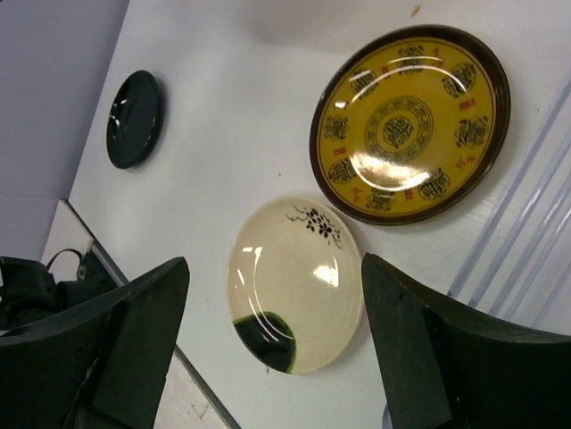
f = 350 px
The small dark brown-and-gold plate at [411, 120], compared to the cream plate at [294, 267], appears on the right side in the image.
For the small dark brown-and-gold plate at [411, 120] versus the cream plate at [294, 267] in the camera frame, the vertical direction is up.
